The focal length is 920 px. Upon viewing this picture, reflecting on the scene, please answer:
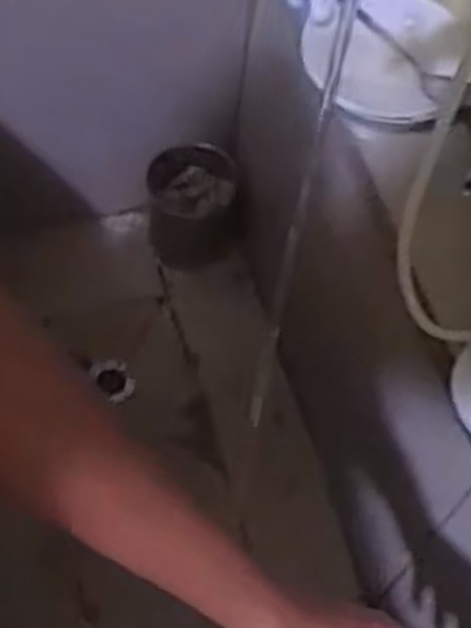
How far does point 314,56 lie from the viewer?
82.1 cm

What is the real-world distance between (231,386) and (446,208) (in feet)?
1.20

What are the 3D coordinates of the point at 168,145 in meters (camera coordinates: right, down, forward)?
(-0.088, -0.211, 1.213)

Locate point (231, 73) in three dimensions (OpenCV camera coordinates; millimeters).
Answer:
(-7, -273, 1112)

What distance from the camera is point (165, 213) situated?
1206mm

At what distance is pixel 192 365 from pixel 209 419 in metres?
0.08

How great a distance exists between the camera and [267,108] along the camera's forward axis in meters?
1.08

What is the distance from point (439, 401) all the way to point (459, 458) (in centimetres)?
5.2

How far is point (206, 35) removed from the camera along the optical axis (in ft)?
3.55

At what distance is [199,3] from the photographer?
3.450 ft

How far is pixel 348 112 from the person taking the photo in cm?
85.6

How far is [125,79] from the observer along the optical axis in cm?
115.8

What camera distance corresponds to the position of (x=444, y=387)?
78.2cm

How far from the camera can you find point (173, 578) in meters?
0.46

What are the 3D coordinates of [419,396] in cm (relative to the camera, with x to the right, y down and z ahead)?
(16.0, 7.4, 81.4)

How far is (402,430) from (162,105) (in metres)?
0.56
